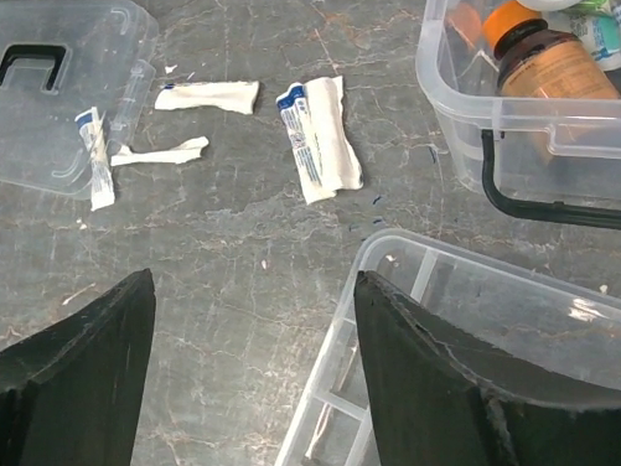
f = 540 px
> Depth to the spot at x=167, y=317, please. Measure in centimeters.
36.6cm
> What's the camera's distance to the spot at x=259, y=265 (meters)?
0.352m
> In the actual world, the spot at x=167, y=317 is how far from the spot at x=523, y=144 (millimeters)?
246mm
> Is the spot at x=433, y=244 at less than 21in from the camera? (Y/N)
Y
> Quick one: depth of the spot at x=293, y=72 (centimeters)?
37.7cm
